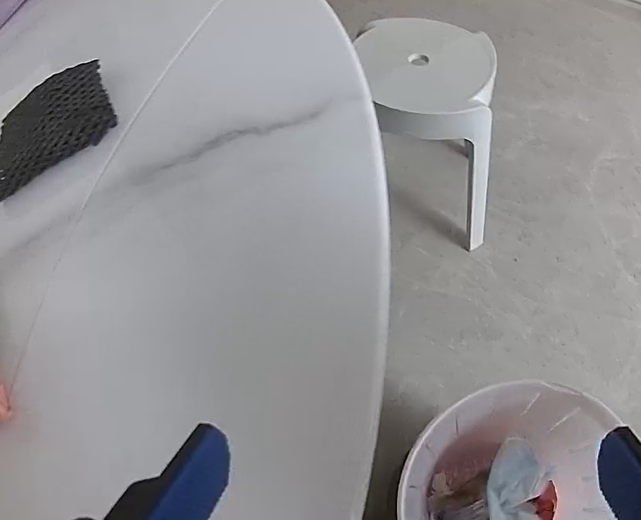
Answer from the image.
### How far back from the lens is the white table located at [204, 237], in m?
0.285 metres.

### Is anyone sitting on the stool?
No, the stool is empty.

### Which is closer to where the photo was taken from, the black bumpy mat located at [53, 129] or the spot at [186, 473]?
The spot at [186, 473].

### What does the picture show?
A white table with a curved edge and a dark textured item on it stands on a grey floor, beside a white stool and a bin holding some rubbish, with blue and black gripper tips at the bottom.

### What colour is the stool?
White

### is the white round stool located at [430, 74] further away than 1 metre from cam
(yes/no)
No.

